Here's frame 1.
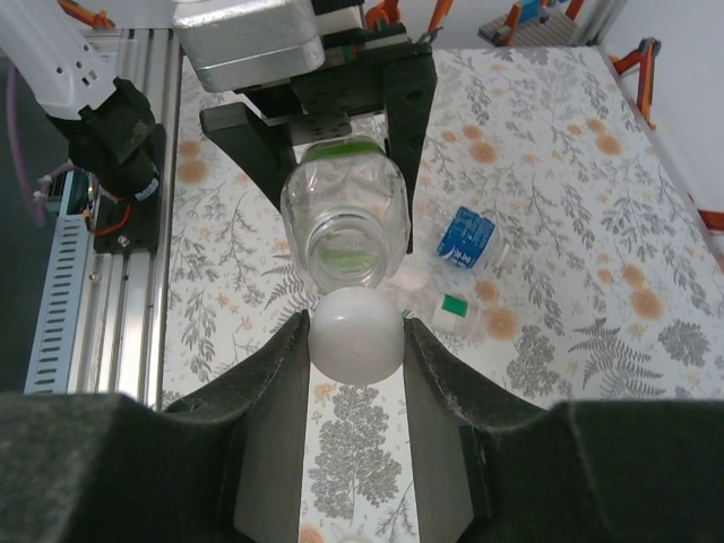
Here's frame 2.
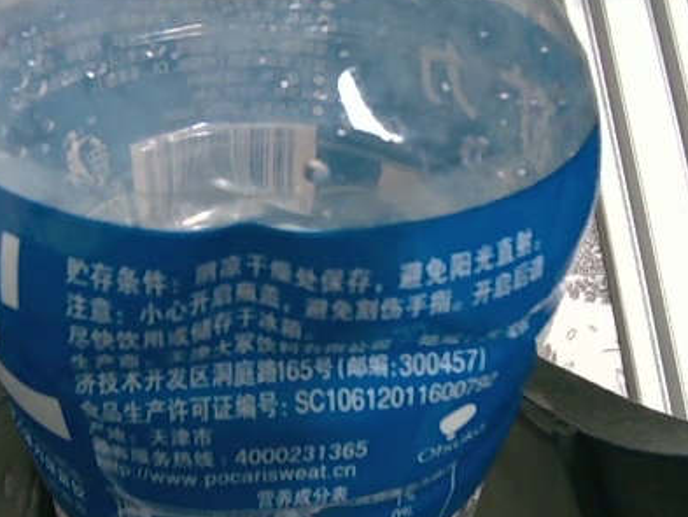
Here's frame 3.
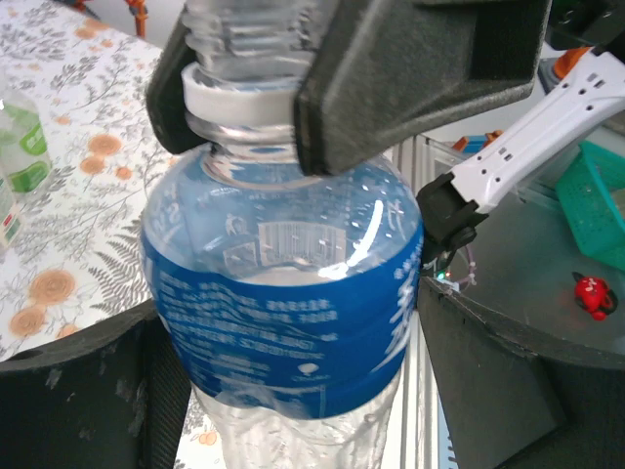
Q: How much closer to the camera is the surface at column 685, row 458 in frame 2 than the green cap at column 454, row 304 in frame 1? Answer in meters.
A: 0.424
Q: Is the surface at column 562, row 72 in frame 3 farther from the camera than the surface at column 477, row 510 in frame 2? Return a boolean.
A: true
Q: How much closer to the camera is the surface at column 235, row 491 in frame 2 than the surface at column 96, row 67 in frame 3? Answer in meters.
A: 0.535
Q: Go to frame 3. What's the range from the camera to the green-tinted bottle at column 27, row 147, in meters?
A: 0.390
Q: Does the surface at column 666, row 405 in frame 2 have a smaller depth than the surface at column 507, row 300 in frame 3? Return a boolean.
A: true
